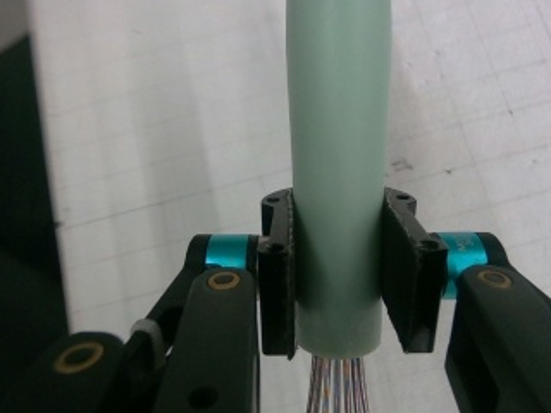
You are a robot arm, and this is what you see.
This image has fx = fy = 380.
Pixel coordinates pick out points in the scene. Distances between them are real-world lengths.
**Question:** Give me the direct distance from the spot at pixel (496,186) to the spot at pixel (415,145).
**Answer:** 3.9 centimeters

**Question:** Depth comparison between the spot at pixel (464,381) and the spot at pixel (415,145): which is farther?
**Answer:** the spot at pixel (415,145)

**Question:** I want to know how far the spot at pixel (286,362) is from the camera.
**Answer:** 15.5 centimeters

**Question:** For this image, determine the depth of the spot at pixel (496,186).
**Answer:** 15.6 centimeters

**Question:** What distance separates the spot at pixel (395,104) from the camera?
**Answer:** 16.9 centimeters

